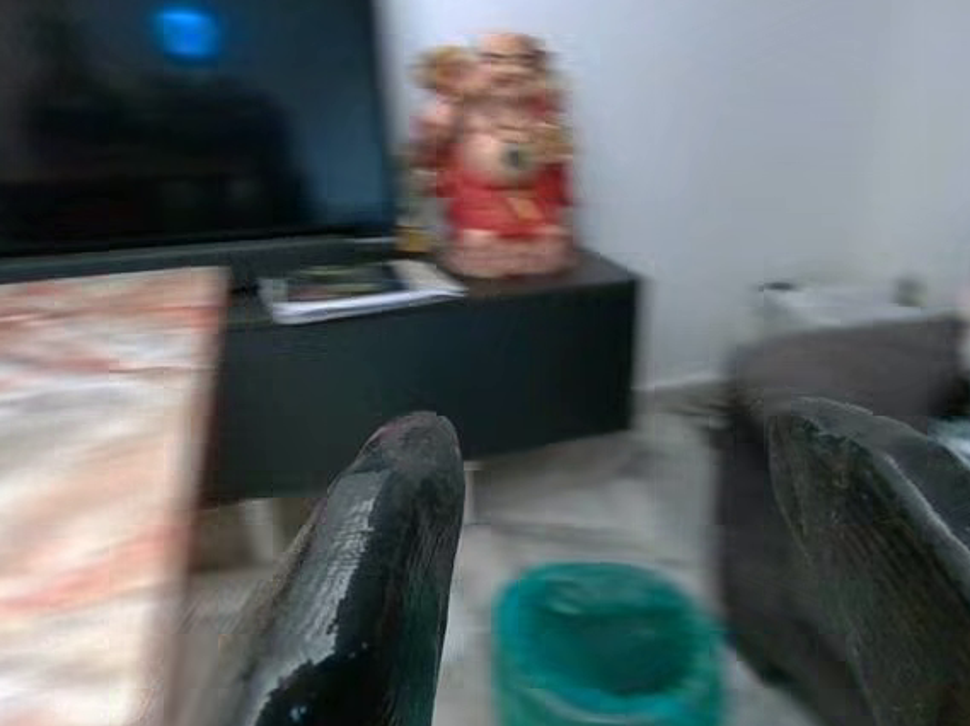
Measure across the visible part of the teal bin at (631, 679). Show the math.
Real size ≈ 30.2 cm
Endpoints: (491, 679), (725, 679)
Size in the image = 725 − 491 = 234 px
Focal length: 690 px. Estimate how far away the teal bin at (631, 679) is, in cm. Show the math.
Depth = focal length × real size ÷ size in the image = 690 × 30.2 ÷ 234 = 89.1 cm
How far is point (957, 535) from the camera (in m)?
0.06
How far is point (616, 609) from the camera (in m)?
0.97
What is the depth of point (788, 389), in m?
0.89
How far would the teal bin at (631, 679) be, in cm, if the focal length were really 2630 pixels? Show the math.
Depth = focal length × real size ÷ size in the image = 2630 × 30.2 ÷ 234 = 339.4 cm
